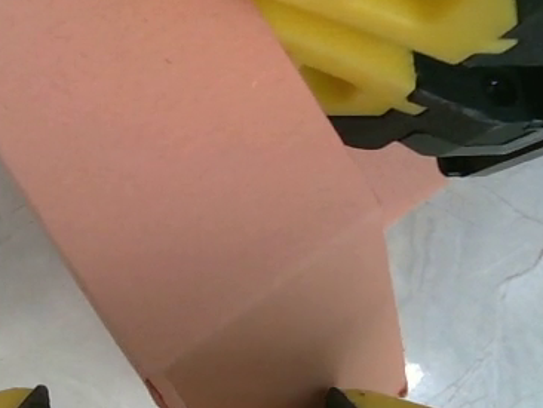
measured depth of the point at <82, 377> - 15.9 cm
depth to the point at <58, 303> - 15.7 cm
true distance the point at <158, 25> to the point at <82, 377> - 12.0 cm
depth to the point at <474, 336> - 21.3 cm
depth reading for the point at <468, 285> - 21.3 cm
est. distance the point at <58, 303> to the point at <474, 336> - 14.1 cm
